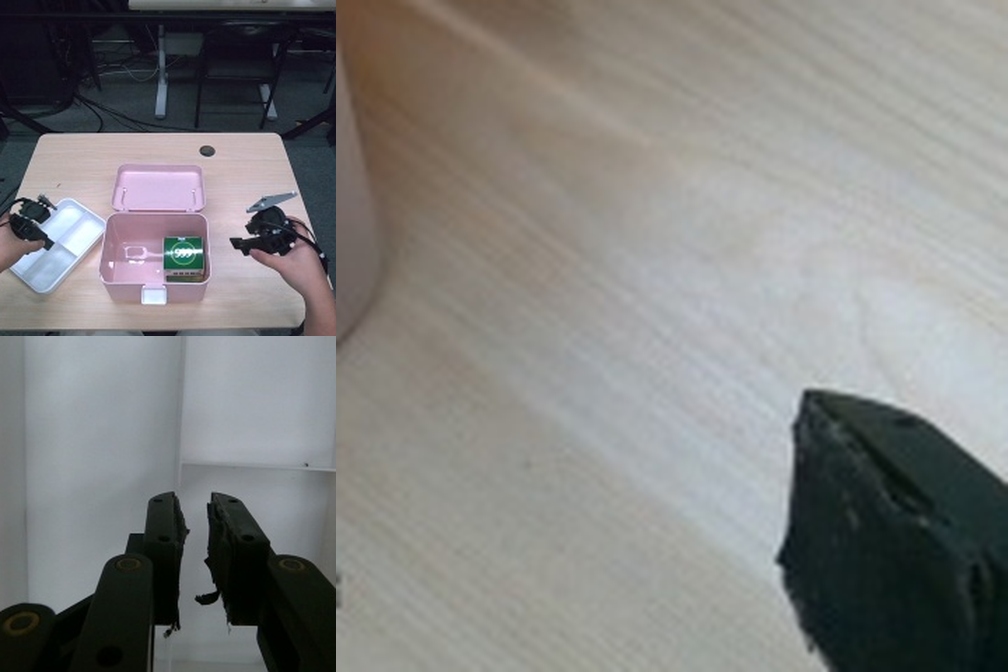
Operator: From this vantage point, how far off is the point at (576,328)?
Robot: 23.7 centimeters
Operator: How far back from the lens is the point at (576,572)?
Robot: 21.7 centimeters
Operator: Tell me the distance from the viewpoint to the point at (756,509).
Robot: 22.7 centimeters
